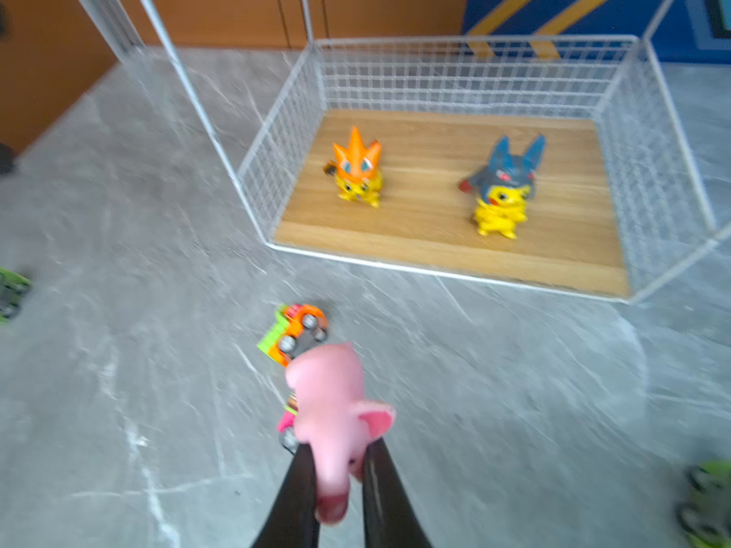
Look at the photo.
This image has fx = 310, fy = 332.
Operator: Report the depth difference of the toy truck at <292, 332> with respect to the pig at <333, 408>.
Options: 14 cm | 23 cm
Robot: 14 cm
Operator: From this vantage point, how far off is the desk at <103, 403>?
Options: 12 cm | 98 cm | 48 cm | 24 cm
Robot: 24 cm
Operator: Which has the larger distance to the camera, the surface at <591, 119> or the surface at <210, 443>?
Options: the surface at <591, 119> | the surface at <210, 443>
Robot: the surface at <591, 119>
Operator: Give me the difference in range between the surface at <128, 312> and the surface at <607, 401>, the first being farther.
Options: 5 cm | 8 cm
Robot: 5 cm
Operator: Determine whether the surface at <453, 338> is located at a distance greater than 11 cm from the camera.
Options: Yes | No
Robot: Yes
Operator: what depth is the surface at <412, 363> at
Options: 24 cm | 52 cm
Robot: 24 cm
